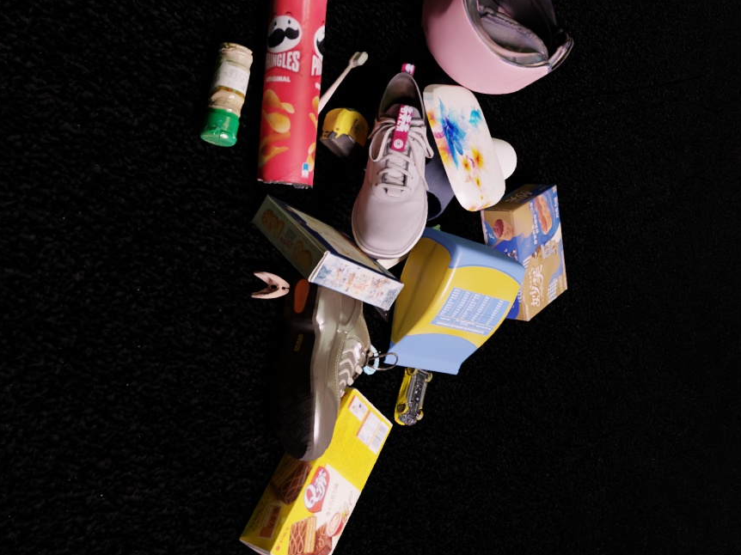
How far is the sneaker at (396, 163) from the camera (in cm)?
100.6
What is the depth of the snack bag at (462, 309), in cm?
117.1
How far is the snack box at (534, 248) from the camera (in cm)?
139.9
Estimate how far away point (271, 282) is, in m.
0.956
